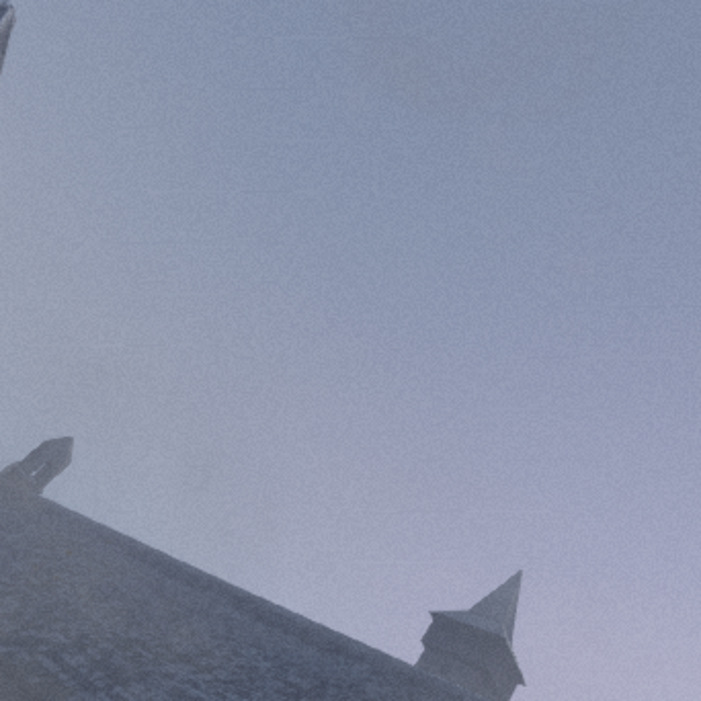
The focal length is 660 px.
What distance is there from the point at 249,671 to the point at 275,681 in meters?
0.91

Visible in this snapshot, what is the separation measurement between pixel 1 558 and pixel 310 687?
1450 centimetres

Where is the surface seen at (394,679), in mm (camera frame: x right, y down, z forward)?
(1270, 9458, 17351)

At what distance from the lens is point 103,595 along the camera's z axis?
21.8m

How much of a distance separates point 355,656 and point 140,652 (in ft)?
20.5

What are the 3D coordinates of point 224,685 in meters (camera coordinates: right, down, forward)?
(-3.19, 8.59, 15.63)

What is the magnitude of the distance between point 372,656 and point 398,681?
1.64m

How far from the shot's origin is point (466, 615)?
31.5 m

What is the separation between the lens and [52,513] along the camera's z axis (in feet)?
108

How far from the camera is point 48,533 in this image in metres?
28.8

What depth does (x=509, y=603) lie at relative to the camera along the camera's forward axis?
32.1 meters

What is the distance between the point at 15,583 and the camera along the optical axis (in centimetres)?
2173

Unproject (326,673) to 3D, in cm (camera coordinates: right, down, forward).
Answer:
(-65, 917, 1724)

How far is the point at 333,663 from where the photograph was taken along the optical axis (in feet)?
59.3

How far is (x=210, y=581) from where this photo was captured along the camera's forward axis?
2468cm

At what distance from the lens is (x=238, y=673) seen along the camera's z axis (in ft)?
54.2

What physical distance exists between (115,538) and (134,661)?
14.1m
